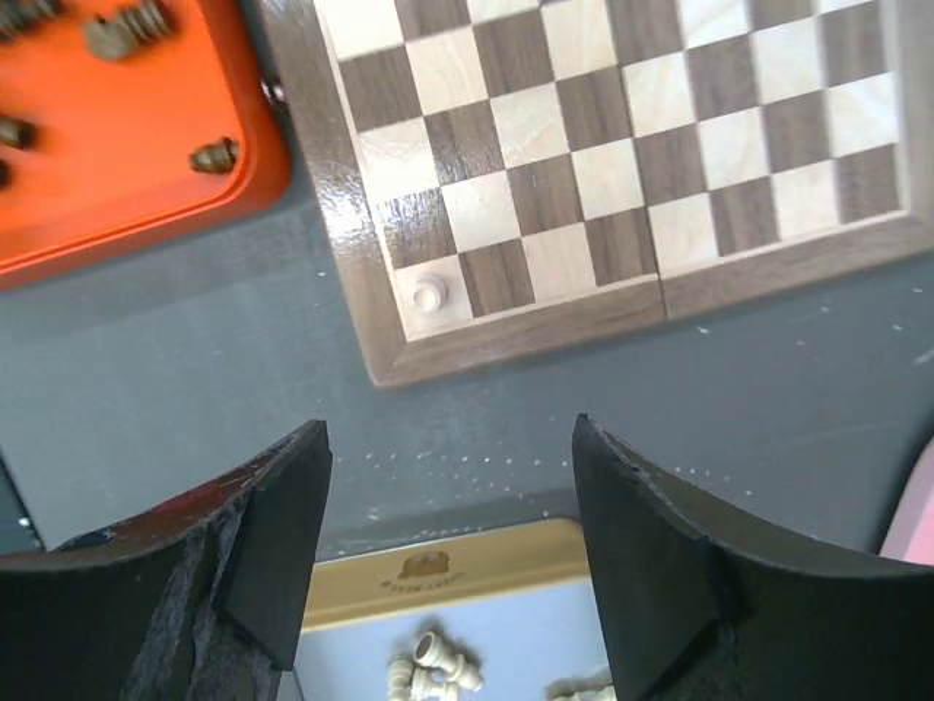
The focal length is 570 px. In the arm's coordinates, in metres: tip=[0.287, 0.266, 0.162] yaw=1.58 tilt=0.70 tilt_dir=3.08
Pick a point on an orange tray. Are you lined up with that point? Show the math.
Orange tray: at (105, 186)
Spot straight below the gripper: (439, 351)
Error right in the picture ~ -0.158 m
Error up in the picture ~ 0.075 m
Picture right, in the arm's axes = (cos(yaw), sin(yaw)) = (cos(1.58), sin(1.58)) = (-0.009, 1.000)
Picture up, in the arm's axes = (-sin(yaw), cos(yaw)) = (-1.000, -0.009)
Move = error right * picture right + error up * picture up = -0.158 * (-0.009, 1.000) + 0.075 * (-1.000, -0.009) = (-0.074, -0.159) m
Goal = tip + move = (0.287, 0.266) + (-0.074, -0.159) = (0.213, 0.107) m
Distance to move = sqrt((-0.074)**2 + (-0.159)**2) = 0.175 m
Lined up (within 0.02 m)? 0.175 >= 0.02, so no
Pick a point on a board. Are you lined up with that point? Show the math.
Board: at (572, 171)
Spot straight below the gripper: (439, 351)
Error right in the picture ~ 0.059 m
Error up in the picture ~ 0.081 m
Picture right, in the arm's axes = (cos(yaw), sin(yaw)) = (cos(1.58), sin(1.58)) = (-0.009, 1.000)
Picture up, in the arm's axes = (-sin(yaw), cos(yaw)) = (-1.000, -0.009)
Move = error right * picture right + error up * picture up = 0.059 * (-0.009, 1.000) + 0.081 * (-1.000, -0.009) = (-0.082, 0.058) m
Goal = tip + move = (0.287, 0.266) + (-0.082, 0.058) = (0.205, 0.324) m
Distance to move = sqrt((-0.082)**2 + 0.058**2) = 0.100 m
Lined up (within 0.02 m)? 0.100 >= 0.02, so no
